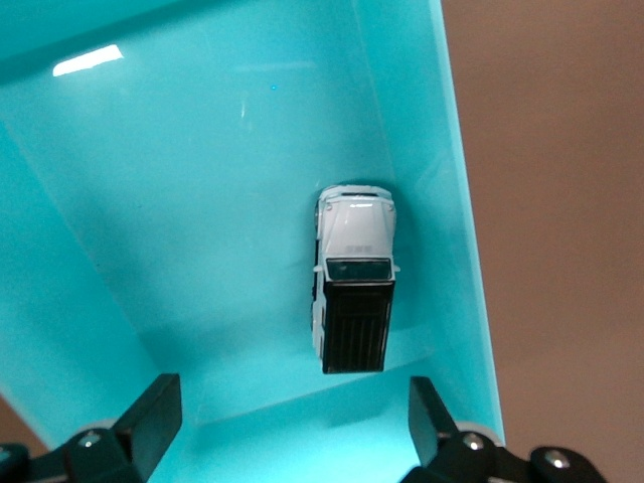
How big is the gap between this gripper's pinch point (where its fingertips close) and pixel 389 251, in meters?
0.120

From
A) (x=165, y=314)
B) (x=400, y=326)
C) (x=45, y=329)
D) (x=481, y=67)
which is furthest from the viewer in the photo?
(x=400, y=326)

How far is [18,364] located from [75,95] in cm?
15.4

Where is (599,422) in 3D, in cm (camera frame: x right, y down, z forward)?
(27.8, 18.1, 39.0)

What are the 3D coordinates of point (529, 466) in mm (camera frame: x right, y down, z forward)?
(53, 58, 100)

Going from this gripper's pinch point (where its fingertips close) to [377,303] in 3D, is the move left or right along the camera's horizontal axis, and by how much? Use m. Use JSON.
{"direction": "right", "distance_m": 0.045}

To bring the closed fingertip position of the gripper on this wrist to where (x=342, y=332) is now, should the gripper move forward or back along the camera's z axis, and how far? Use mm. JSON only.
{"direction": "forward", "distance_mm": 88}

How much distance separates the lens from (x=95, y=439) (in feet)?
0.348

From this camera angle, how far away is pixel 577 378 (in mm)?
363

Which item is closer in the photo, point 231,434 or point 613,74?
point 613,74

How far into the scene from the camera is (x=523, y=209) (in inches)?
11.37

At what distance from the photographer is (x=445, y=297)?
25.3 cm

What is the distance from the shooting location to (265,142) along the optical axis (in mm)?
250

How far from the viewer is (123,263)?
0.272m

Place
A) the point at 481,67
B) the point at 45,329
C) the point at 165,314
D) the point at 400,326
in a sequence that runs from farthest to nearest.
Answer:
the point at 400,326 → the point at 165,314 → the point at 481,67 → the point at 45,329

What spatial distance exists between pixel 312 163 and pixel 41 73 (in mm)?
165

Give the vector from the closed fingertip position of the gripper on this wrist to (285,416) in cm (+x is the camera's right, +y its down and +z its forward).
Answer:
(-2.2, 8.6, 16.2)

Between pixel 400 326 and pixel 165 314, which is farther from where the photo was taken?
pixel 400 326

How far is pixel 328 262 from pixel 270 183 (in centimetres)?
6.6

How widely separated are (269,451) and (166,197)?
20.7cm

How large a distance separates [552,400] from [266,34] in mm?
401

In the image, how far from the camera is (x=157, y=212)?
0.260m

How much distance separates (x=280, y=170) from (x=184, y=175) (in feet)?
0.204

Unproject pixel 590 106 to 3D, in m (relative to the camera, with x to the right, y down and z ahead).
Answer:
(0.182, -0.094, 0.263)

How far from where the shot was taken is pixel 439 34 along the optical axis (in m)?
0.153

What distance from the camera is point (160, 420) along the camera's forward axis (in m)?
0.131

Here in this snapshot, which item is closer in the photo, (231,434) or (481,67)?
(481,67)
